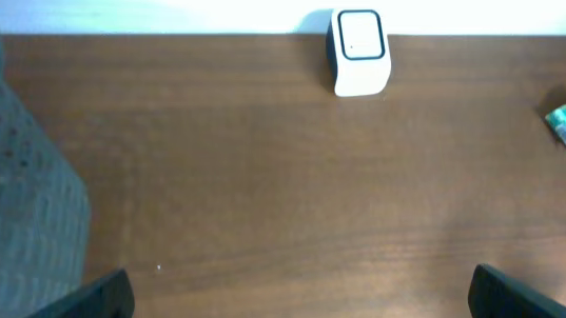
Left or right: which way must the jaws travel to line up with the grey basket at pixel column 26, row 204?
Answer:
Left!
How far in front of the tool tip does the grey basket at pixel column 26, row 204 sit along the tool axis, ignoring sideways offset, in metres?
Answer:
0.166 metres more.
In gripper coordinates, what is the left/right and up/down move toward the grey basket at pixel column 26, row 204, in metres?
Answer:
Move 0.229 metres left and 0.080 metres down.
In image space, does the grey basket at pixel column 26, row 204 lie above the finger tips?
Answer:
Yes.
